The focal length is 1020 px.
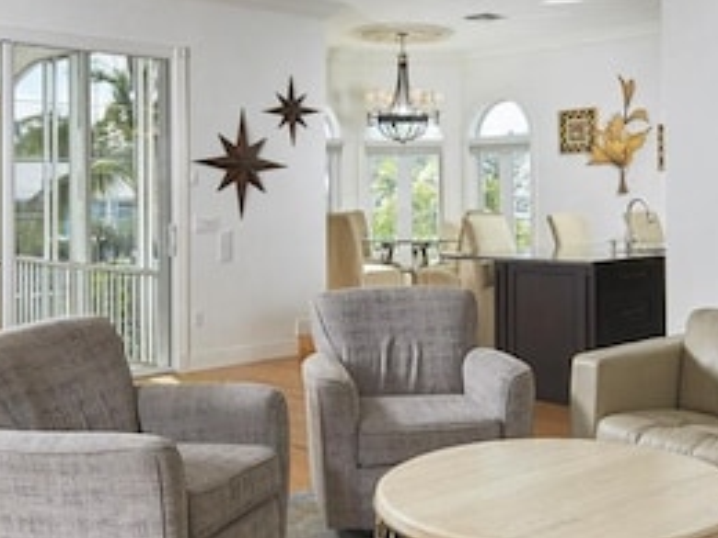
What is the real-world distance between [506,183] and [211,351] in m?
4.37

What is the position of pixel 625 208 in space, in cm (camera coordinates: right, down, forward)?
(251, -57, 937)

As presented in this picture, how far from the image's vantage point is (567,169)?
9987 mm

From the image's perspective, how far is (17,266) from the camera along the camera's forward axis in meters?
6.76

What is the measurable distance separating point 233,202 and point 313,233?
0.78 m

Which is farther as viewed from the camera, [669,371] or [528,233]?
[528,233]

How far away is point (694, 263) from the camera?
14.0ft

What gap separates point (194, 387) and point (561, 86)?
7.27 meters

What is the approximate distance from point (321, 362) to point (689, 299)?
1650 millimetres

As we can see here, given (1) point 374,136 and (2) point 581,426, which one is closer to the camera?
(2) point 581,426

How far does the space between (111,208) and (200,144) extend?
2.49 ft

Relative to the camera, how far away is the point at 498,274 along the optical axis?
6099mm

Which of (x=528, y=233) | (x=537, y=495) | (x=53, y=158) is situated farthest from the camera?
(x=528, y=233)

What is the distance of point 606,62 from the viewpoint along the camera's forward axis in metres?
9.56

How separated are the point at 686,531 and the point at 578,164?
800cm

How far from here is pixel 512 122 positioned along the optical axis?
10.6 meters

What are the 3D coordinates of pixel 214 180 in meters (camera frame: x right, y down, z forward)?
(-1.02, -0.63, 7.54)

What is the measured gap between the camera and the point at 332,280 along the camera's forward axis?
845 centimetres

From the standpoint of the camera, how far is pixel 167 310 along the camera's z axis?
7.41 meters

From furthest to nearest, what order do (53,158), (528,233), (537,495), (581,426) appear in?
(528,233) > (53,158) > (581,426) > (537,495)

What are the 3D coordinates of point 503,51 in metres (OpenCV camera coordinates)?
(1.51, -2.24, 10.42)

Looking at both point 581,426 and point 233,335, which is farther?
point 233,335

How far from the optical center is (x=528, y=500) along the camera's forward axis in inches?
95.7
